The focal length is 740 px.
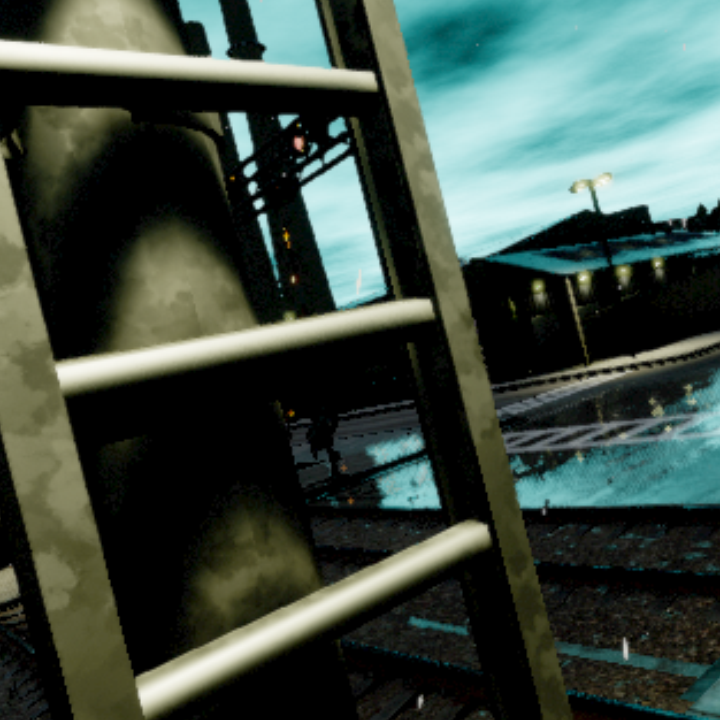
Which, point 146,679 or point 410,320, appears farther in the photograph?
point 410,320

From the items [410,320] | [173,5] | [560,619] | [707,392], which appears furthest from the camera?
[707,392]

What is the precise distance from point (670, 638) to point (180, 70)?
22.8 ft

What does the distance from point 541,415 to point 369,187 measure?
26.1 m

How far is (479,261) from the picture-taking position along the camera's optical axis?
45.9 metres

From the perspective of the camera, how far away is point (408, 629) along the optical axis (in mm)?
8978

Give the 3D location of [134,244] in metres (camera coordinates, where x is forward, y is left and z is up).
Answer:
(1.48, 0.42, 0.22)

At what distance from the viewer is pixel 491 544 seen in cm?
148

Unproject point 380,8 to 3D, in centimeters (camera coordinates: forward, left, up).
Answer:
(148, -5, 71)

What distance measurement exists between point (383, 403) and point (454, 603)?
4813 cm

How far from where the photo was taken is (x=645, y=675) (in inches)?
244

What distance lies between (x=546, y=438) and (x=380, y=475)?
16.4ft

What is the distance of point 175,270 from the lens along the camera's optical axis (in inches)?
59.1

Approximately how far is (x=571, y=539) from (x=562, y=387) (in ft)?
85.4

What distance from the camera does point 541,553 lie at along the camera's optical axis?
10095mm

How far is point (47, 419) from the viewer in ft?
3.39

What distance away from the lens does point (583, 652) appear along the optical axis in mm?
7036

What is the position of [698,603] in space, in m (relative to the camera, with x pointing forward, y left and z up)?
(6.93, -3.36, -2.40)

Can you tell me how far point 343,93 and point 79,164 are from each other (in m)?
0.52

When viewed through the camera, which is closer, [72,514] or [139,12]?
[72,514]

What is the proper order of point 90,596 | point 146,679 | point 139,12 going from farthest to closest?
point 139,12
point 146,679
point 90,596

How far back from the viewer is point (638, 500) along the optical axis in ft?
38.7

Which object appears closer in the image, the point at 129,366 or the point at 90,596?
the point at 90,596
